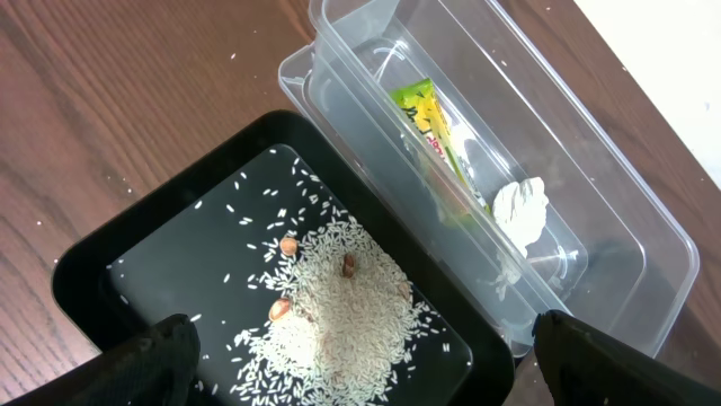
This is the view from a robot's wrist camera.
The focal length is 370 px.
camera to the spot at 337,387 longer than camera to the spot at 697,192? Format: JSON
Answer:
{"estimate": false}
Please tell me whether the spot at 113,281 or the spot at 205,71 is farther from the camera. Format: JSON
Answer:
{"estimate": "spot at 205,71"}
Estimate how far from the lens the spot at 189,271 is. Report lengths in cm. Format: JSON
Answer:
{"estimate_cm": 26.2}
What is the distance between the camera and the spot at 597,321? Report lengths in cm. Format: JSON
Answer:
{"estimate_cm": 28.7}
